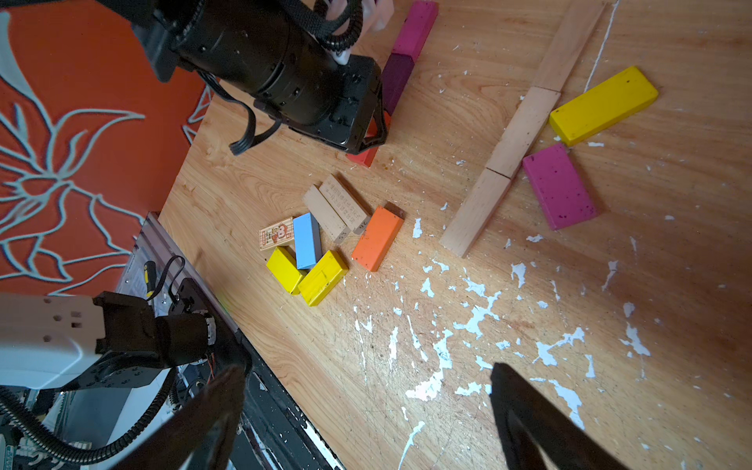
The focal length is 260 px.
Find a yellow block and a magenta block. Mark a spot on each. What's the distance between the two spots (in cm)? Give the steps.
Yellow block: pixel (604, 105), depth: about 20.4 cm
Magenta block: pixel (559, 185), depth: about 20.8 cm
Offset in the image plane: about 6.6 cm
Depth offset = 20.8 - 20.4 = 0.4 cm
Straight-line distance = sqrt(offset in the image plane^2 + depth offset^2) = sqrt(6.6^2 + 0.4^2) = 6.6 cm
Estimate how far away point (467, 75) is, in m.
0.272
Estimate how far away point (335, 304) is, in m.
0.299
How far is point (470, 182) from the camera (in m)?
0.253
